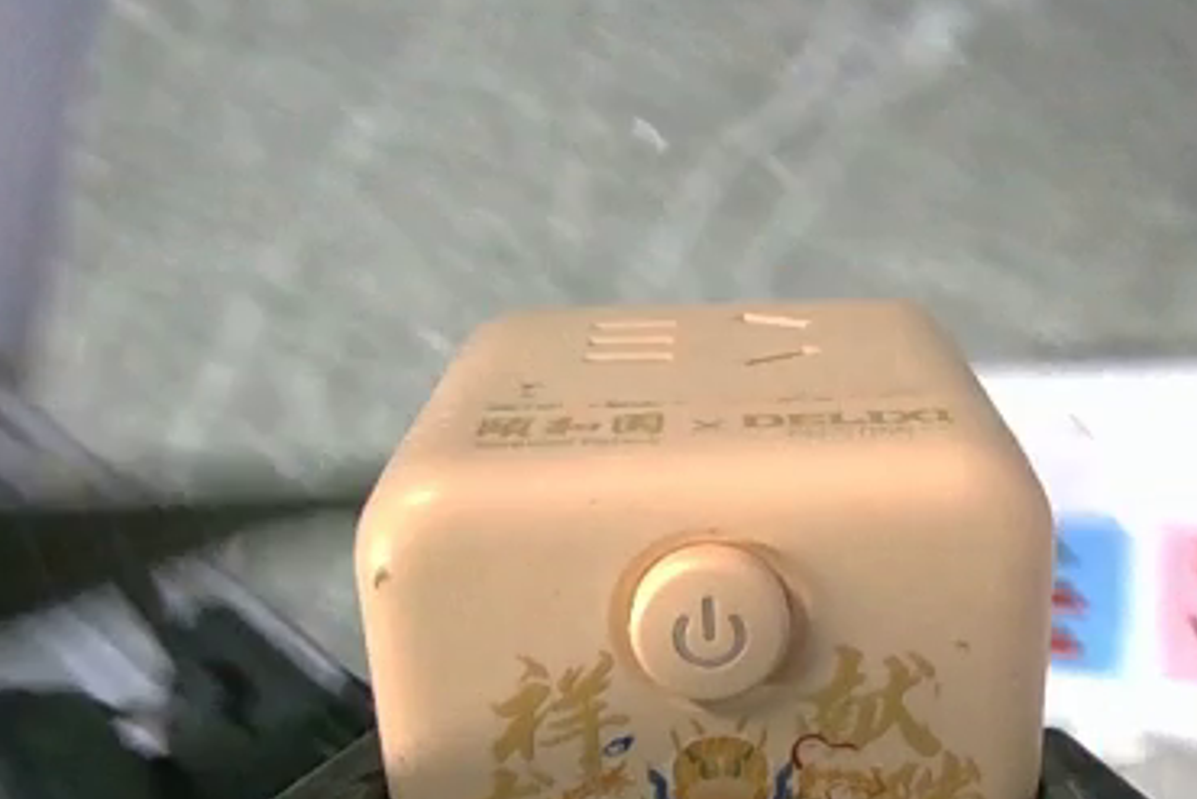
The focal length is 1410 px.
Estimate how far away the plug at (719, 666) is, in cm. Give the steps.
True span ≈ 5.5 cm
Edge pixels: (374, 680), (1046, 653)
Span in pixels = √((1046 - 374)² + (680 - 653)²) = 673 px
Distance = focal length × true span / span in pixels = 1410 × 5.5 / 673 = 11.5 cm
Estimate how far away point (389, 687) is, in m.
0.113
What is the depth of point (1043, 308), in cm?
33.8
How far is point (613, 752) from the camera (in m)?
0.115
